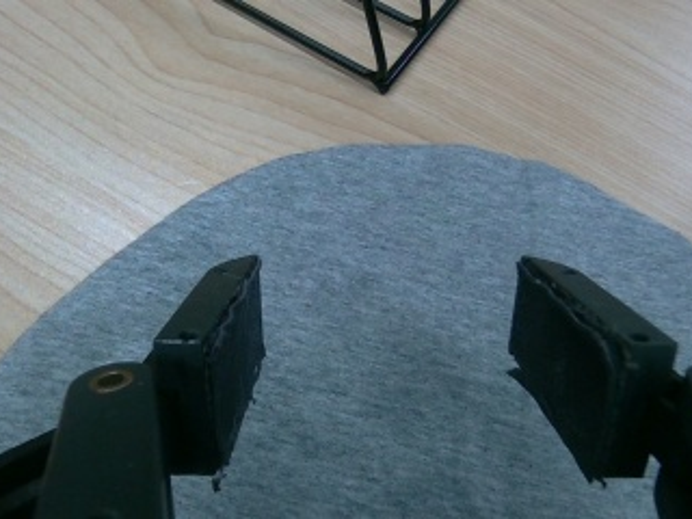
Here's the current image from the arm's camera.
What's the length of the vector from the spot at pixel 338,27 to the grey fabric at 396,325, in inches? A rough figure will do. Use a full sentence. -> The real-world distance between the spot at pixel 338,27 and the grey fabric at 396,325 is approximately 5 inches.
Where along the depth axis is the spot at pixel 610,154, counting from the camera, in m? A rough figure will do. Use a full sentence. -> The spot at pixel 610,154 lies at roughly 0.17 metres from the camera.
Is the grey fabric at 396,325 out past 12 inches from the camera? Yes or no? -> no
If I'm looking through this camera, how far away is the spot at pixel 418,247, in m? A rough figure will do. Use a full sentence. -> The z-distance from the camera to the spot at pixel 418,247 is 0.14 metres.
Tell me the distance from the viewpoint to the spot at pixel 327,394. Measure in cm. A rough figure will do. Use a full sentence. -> The distance from the camera to the spot at pixel 327,394 is 12 centimetres.
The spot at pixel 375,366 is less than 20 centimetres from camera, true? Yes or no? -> yes
